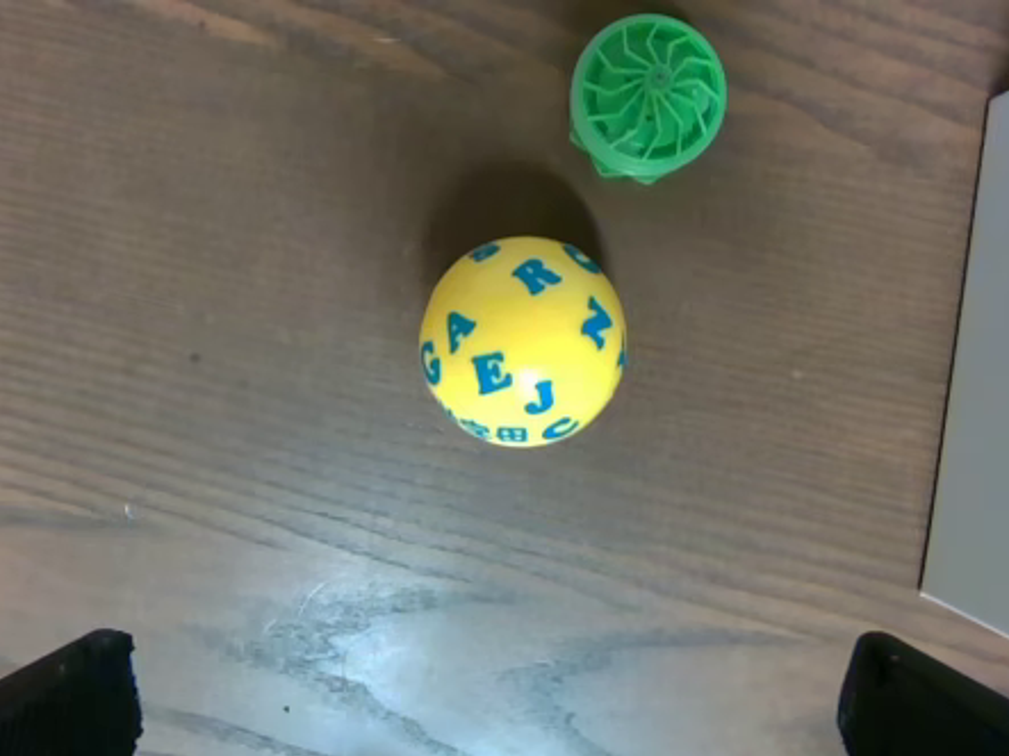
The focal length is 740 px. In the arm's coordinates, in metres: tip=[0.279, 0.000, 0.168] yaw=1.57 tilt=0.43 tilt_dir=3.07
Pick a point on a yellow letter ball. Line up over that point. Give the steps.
Yellow letter ball: pixel (520, 342)
Going straight down, the gripper lands at: (461, 487)
Offset right in the image ~ 0.016 m
Offset up in the image ~ 0.049 m
Image right, in the arm's axes = (cos(yaw), sin(yaw)) = (cos(1.57), sin(1.57)) = (0.001, 1.000)
Image up, in the arm's axes = (-sin(yaw), cos(yaw)) = (-1.000, 0.001)
Move = offset right * image right + offset up * image up = 0.016 * (0.001, 1.000) + 0.049 * (-1.000, 0.001) = (-0.049, 0.016) m
Goal = tip + move = (0.279, 0.000) + (-0.049, 0.016) = (0.230, 0.016) m
Length of the move = sqrt((-0.049)**2 + 0.016**2) = 0.052 m
Lined up already (within 0.02 m)? 0.052 >= 0.02, so no
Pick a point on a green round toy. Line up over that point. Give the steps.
Green round toy: pixel (647, 94)
Going straight down, the gripper lands at: (461, 487)
Offset right in the image ~ 0.060 m
Offset up in the image ~ 0.133 m
Image right, in the arm's axes = (cos(yaw), sin(yaw)) = (cos(1.57), sin(1.57)) = (0.001, 1.000)
Image up, in the arm's axes = (-sin(yaw), cos(yaw)) = (-1.000, 0.001)
Move = offset right * image right + offset up * image up = 0.060 * (0.001, 1.000) + 0.133 * (-1.000, 0.001) = (-0.133, 0.060) m
Goal = tip + move = (0.279, 0.000) + (-0.133, 0.060) = (0.146, 0.060) m
Length of the move = sqrt((-0.133)**2 + 0.060**2) = 0.146 m
Lined up already (within 0.02 m)? 0.146 >= 0.02, so no
